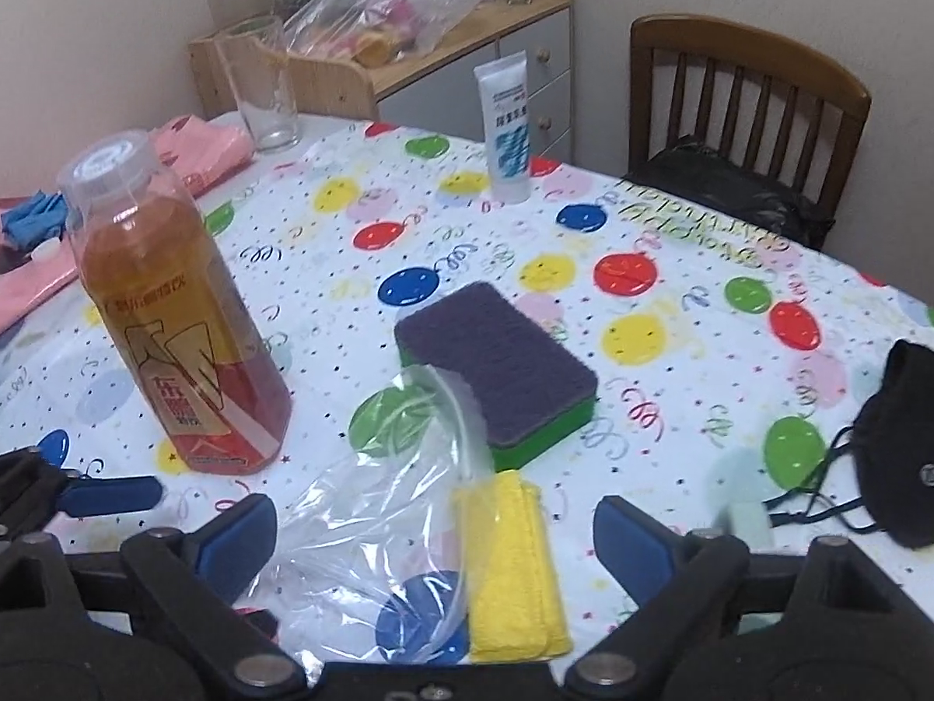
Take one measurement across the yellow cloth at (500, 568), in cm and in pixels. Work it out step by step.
Real size ≈ 4.0 cm
Edge pixels: (461, 572), (552, 563)
Size in the image = √((552 - 461)² + (572 - 563)²) = 91 px
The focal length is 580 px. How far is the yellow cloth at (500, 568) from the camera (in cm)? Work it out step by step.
Depth = focal length × real size / size in the image = 580 × 4.0 / 91 = 25.5 cm
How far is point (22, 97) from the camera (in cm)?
53.2
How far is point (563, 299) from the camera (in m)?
0.377
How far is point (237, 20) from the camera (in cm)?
68.2
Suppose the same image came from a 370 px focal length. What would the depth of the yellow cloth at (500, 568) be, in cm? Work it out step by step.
Depth = focal length × real size / size in the image = 370 × 4.0 / 91 = 16.3 cm
